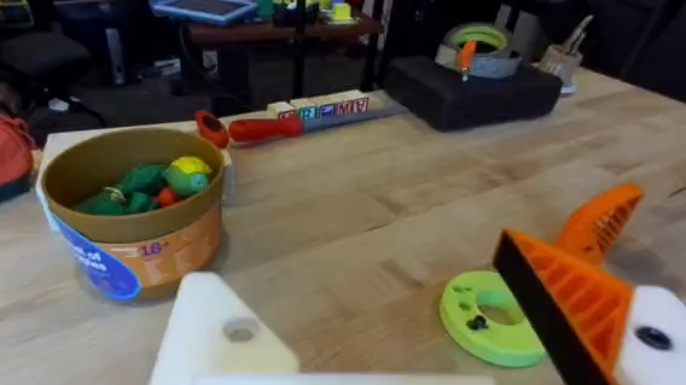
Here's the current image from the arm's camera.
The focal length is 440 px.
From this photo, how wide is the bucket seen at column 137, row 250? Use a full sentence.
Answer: The real width of the bucket seen at column 137, row 250 is roughly 12.0 centimetres.
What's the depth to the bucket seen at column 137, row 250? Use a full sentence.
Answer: The z-distance from the camera to the bucket seen at column 137, row 250 is 32.4 centimetres.
